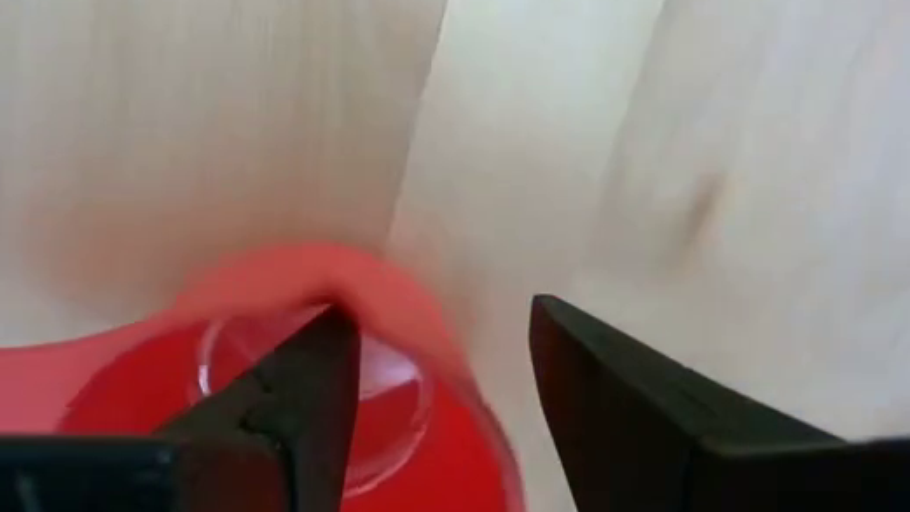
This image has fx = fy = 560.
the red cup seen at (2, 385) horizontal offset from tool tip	115 mm to the left.
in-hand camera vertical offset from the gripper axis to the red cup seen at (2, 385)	39 mm down.
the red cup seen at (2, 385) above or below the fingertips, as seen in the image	Below.
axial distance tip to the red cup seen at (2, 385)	29 mm.
